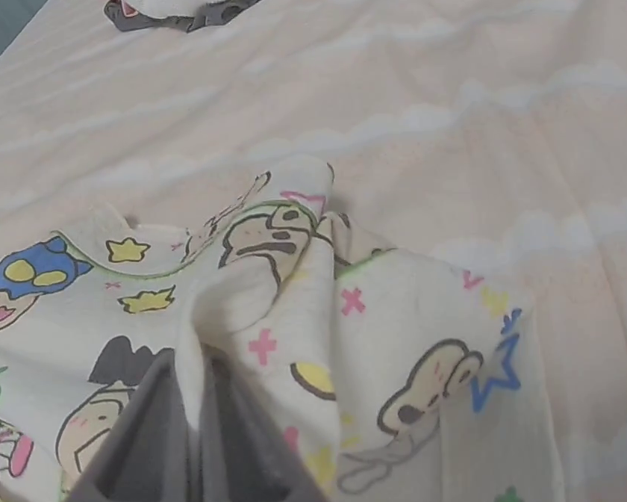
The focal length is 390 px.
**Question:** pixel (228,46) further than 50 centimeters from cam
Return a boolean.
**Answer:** False

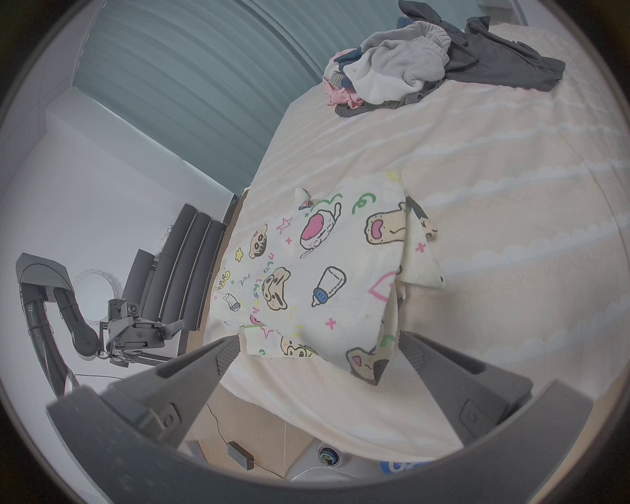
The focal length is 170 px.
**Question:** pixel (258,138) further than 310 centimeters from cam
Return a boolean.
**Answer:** False

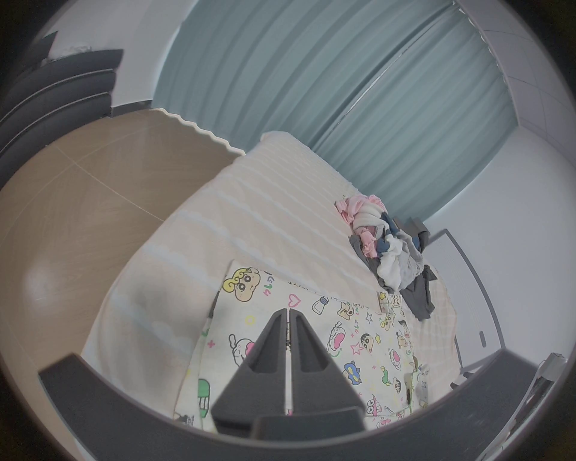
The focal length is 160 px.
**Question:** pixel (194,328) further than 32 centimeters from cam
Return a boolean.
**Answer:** False

